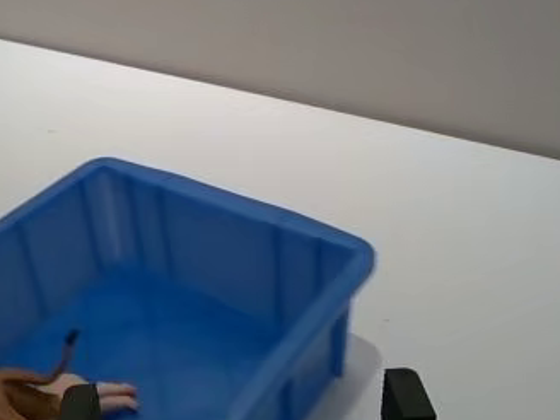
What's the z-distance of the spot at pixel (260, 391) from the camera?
0.245 m

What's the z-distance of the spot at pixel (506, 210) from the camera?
0.452 m

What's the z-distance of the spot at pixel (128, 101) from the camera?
0.593 m

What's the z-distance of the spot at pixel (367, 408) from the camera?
0.324 m

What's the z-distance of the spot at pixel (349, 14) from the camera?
0.532 m

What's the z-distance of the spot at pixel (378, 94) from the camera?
0.558 m

